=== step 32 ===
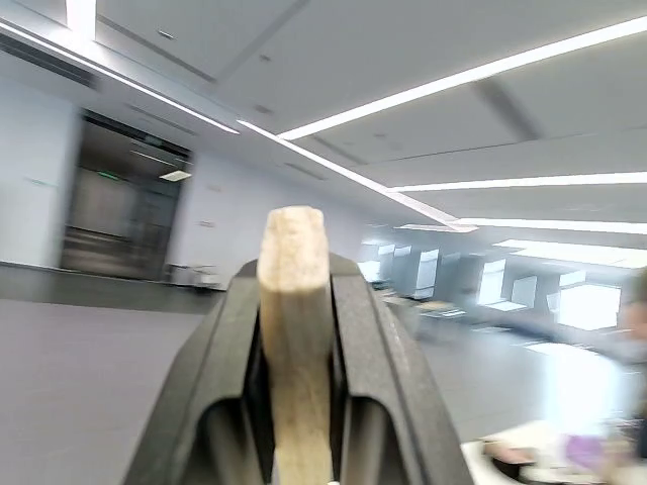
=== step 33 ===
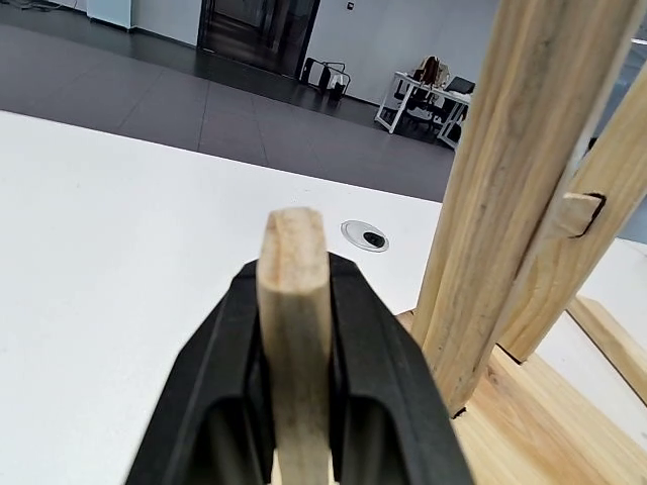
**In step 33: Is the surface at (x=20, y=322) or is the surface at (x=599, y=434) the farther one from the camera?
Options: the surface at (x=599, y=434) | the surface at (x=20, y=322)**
the surface at (x=599, y=434)

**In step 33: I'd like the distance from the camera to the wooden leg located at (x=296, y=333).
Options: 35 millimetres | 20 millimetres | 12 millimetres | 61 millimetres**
61 millimetres

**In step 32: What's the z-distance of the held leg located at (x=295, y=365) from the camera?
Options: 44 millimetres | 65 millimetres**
65 millimetres

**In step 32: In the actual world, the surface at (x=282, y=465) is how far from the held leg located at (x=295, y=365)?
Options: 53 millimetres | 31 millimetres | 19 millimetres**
31 millimetres

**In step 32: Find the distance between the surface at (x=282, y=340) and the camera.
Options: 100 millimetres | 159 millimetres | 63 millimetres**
63 millimetres

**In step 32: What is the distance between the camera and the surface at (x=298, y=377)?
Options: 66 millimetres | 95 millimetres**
66 millimetres

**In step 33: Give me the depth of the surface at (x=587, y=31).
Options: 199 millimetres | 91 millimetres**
91 millimetres

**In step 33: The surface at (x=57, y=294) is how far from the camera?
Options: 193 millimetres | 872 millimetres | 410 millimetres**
193 millimetres

